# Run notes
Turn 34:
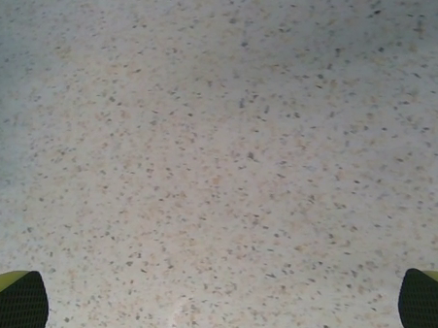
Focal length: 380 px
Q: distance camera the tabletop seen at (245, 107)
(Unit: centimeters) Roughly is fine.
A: 23
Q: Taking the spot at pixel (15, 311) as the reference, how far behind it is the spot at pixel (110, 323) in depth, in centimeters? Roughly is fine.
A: 18
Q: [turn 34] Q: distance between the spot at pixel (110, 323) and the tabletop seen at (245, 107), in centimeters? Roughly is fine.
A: 17
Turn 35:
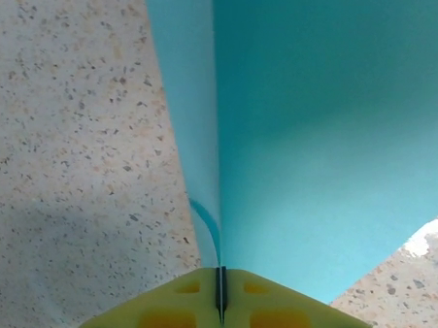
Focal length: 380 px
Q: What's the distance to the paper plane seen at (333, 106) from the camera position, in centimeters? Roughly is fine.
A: 12
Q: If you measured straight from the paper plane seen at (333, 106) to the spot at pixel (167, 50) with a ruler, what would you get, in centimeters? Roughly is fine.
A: 6
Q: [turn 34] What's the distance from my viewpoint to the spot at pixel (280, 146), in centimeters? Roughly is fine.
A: 22
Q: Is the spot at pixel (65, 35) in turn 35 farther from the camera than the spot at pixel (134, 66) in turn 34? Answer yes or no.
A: No
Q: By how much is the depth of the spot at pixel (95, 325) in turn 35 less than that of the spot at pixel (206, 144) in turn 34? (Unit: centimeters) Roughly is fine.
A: 17
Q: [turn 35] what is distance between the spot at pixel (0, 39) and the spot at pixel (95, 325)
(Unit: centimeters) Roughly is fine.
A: 17
